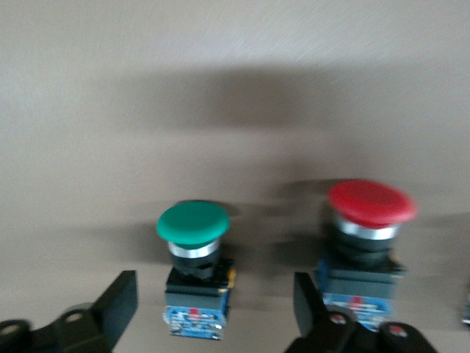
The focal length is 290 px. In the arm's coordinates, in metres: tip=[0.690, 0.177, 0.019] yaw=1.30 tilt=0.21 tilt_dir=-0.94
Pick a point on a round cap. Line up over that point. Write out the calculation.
Round cap: at (193, 222)
Where the gripper would land: (218, 281)
Offset right in the image ~ -0.012 m
Offset up in the image ~ 0.037 m
Image right, in the arm's axes = (cos(yaw), sin(yaw)) = (cos(1.30), sin(1.30)) = (0.267, 0.964)
Image up, in the arm's axes = (-sin(yaw), cos(yaw)) = (-0.964, 0.267)
Move = offset right * image right + offset up * image up = -0.012 * (0.267, 0.964) + 0.037 * (-0.964, 0.267) = (-0.039, -0.002) m
Goal = tip + move = (0.690, 0.177) + (-0.039, -0.002) = (0.651, 0.175) m
Length of the move = sqrt((-0.039)**2 + (-0.002)**2) = 0.039 m
Already lined up (within 0.02 m)? 0.039 >= 0.02, so no
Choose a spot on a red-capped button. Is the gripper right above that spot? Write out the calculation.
Red-capped button: at (372, 205)
Where the gripper would land: (218, 281)
Offset right in the image ~ 0.076 m
Offset up in the image ~ 0.052 m
Image right, in the arm's axes = (cos(yaw), sin(yaw)) = (cos(1.30), sin(1.30)) = (0.267, 0.964)
Image up, in the arm's axes = (-sin(yaw), cos(yaw)) = (-0.964, 0.267)
Move = offset right * image right + offset up * image up = 0.076 * (0.267, 0.964) + 0.052 * (-0.964, 0.267) = (-0.030, 0.087) m
Goal = tip + move = (0.690, 0.177) + (-0.030, 0.087) = (0.660, 0.264) m
Length of the move = sqrt((-0.030)**2 + 0.087**2) = 0.092 m
Lined up (within 0.02 m)? 0.092 >= 0.02, so no
